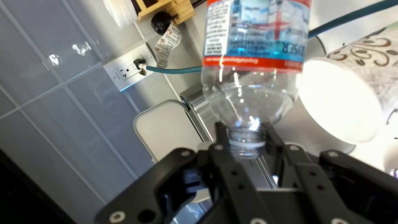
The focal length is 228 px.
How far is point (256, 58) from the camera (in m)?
0.13
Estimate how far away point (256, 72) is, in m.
0.13
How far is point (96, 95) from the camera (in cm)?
52.5
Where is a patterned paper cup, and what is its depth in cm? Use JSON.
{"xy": [367, 80], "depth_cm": 16.6}
